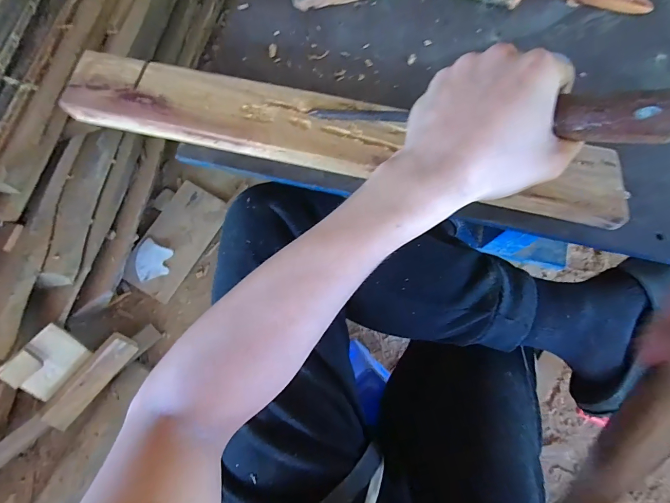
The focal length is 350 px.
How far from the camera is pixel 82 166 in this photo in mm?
928

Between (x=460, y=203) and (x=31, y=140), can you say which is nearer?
(x=460, y=203)

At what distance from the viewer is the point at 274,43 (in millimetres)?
344

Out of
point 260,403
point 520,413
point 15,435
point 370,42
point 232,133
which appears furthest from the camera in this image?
point 15,435

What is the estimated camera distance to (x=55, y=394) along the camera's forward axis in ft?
2.828

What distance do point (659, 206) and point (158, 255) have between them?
3.507ft

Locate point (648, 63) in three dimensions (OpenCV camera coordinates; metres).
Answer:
(0.297, -0.178, 0.335)

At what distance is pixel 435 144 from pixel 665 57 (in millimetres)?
304

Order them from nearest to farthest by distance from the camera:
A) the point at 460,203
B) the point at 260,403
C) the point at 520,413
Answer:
1. the point at 460,203
2. the point at 260,403
3. the point at 520,413

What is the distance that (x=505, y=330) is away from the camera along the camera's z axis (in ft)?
1.357

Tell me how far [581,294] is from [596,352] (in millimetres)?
70

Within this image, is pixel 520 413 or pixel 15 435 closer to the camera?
pixel 520 413

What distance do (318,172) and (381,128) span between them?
0.211 ft

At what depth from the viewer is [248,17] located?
35.1 centimetres

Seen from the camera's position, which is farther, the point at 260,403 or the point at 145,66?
the point at 145,66

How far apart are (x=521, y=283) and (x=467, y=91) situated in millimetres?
294

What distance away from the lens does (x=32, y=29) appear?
2.760 ft

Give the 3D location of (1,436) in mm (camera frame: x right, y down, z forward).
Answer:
(-867, 480, 917)

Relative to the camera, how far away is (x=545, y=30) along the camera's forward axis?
344 mm

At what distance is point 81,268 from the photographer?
0.905 m

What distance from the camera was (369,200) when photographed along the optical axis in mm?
222

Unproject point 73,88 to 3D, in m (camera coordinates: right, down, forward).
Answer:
(-0.230, -0.143, 0.310)

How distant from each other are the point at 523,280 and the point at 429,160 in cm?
29.6
